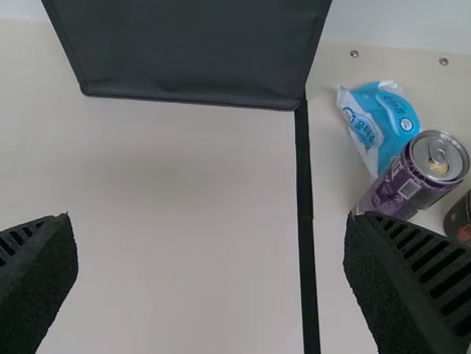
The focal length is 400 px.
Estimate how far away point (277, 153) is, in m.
0.507
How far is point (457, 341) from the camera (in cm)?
6.7
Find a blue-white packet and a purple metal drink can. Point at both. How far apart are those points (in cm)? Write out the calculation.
Blue-white packet: pixel (382, 119), depth ~ 47.0 cm
Purple metal drink can: pixel (431, 166), depth ~ 33.9 cm
Offset in the image plane ~ 6.7 cm
Depth offset = 47.0 - 33.9 = 13.1 cm
Straight-line distance = sqrt(offset in the image plane**2 + depth offset**2) = sqrt(6.7**2 + 13.1**2) = 14.7 cm
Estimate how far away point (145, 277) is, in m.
0.430
